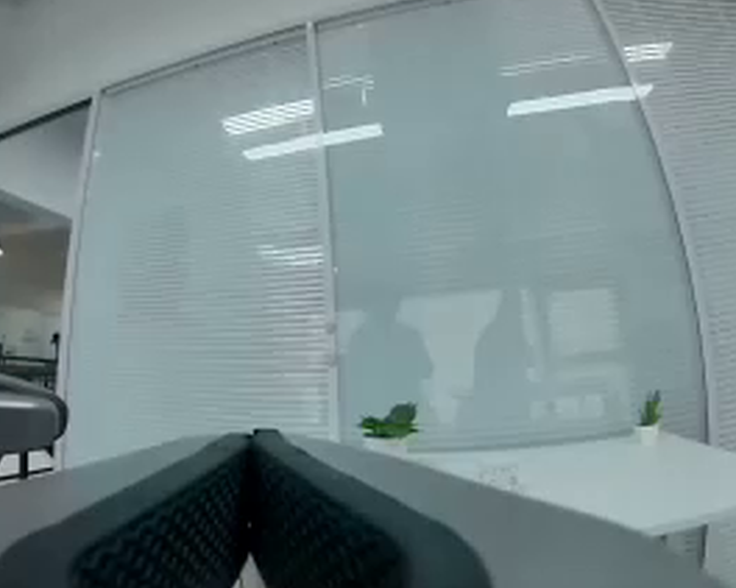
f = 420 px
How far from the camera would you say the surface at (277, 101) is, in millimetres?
approximately 1386 mm

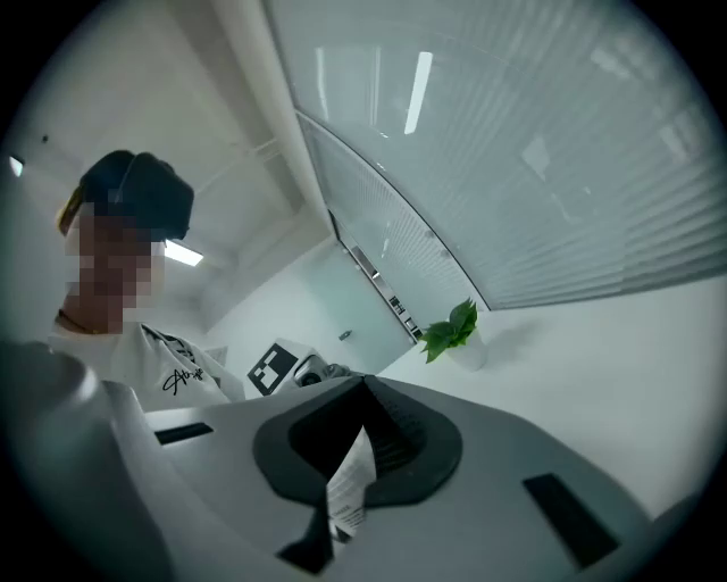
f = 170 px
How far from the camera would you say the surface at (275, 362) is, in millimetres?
approximately 166 mm

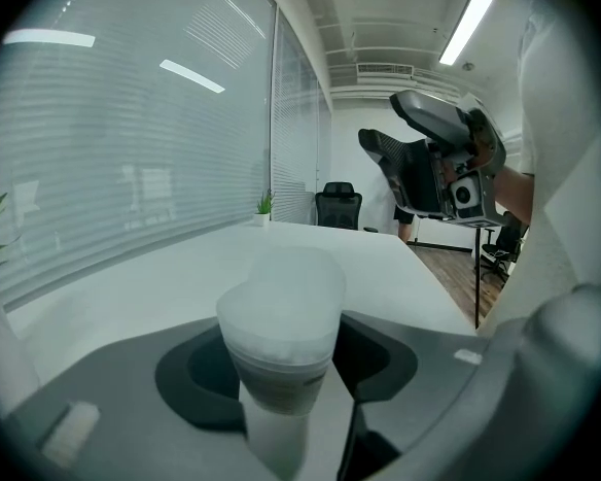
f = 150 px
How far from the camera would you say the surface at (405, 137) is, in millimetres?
approximately 2165 mm

